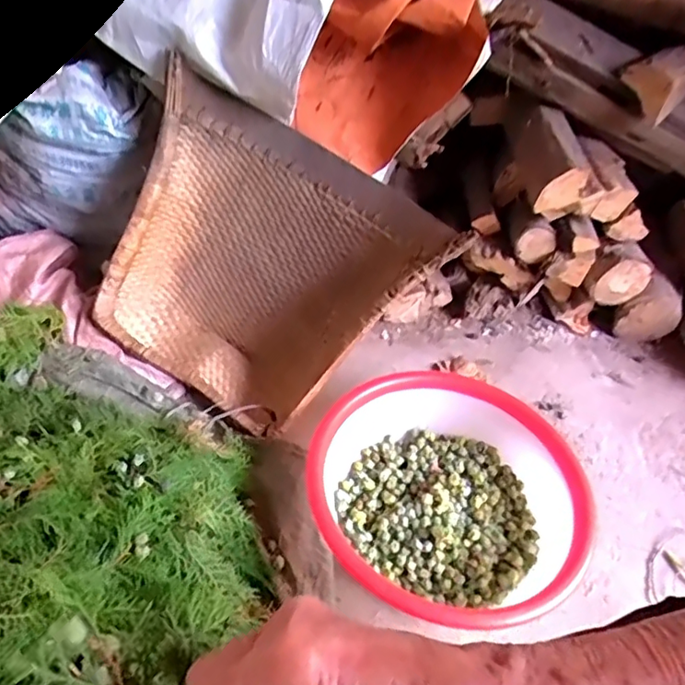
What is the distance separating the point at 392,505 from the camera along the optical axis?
791 millimetres

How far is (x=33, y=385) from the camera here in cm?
82.8

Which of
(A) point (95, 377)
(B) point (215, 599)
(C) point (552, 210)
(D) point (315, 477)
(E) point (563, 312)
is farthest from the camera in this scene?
(E) point (563, 312)

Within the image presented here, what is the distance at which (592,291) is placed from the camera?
104.4 cm

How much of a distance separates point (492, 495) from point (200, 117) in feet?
2.257

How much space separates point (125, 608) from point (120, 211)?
69.6 centimetres

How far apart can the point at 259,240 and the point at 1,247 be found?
40.9 centimetres

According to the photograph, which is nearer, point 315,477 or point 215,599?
point 215,599

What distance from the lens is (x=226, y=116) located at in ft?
2.828

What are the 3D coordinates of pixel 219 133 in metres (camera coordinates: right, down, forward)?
(-0.184, -0.313, 0.874)

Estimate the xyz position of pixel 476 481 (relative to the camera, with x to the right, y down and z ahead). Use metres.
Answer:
(0.188, 0.196, 0.818)

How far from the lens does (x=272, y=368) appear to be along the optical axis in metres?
0.940

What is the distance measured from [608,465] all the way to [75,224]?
3.241ft

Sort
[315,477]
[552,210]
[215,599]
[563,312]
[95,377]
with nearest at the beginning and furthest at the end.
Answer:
[215,599] → [315,477] → [95,377] → [552,210] → [563,312]

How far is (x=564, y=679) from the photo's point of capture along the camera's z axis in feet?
0.709

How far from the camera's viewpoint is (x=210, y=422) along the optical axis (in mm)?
838

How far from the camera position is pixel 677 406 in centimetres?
100.5

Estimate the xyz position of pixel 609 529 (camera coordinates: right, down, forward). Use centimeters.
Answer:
(37.7, 26.4, 82.2)

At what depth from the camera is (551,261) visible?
102.2cm

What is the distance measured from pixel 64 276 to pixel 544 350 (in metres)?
0.838

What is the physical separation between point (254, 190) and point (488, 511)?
0.583 m

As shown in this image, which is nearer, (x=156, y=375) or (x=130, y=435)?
(x=130, y=435)

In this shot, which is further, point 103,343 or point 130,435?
point 103,343
